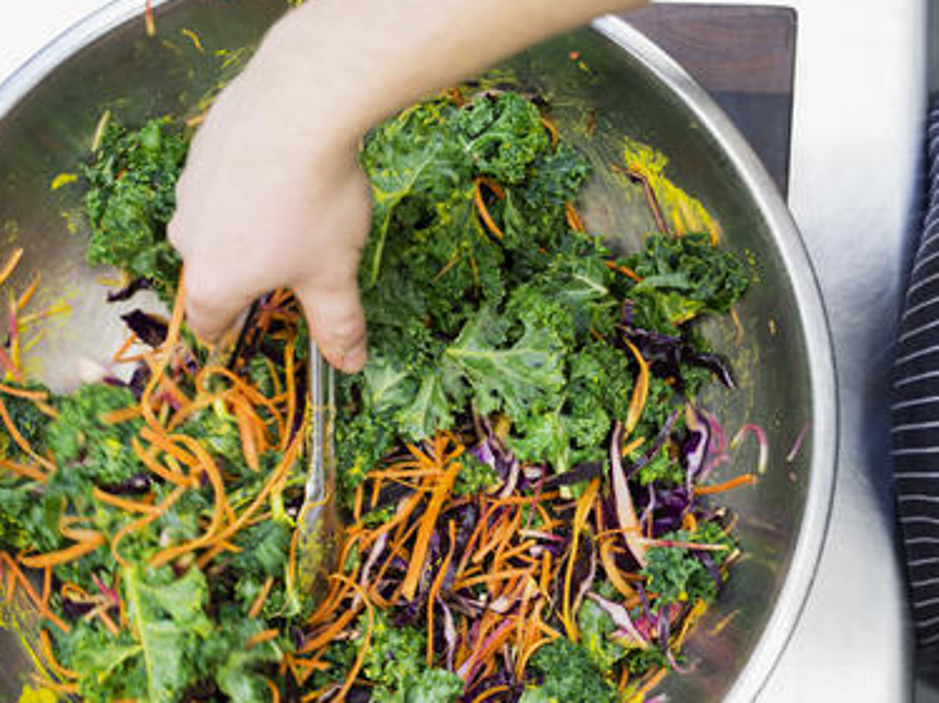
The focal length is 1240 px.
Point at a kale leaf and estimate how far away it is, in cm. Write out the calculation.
Position in the image: (136, 199)
Edges: (136, 129), (136, 277)
Span in pixels = 277 - 129 = 148 px
Actual span ≈ 7.1 cm
Depth = focal length × actual span / span in pixels = 1240 × 7.1 / 148 = 59.5 cm
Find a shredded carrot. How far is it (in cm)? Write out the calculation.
Position in the image: (428, 528)
Edges: (405, 598), (455, 460)
Span in pixels = √((455 - 405)² + (598 - 460)²) = 147 px
Actual span ≈ 7.4 cm
Depth = focal length × actual span / span in pixels = 1240 × 7.4 / 147 = 62.4 cm
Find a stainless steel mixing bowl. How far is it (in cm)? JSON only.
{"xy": [51, 239], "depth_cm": 61.5}
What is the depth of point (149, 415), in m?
0.603
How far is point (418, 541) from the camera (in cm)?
62.4
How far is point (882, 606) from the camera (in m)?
0.694
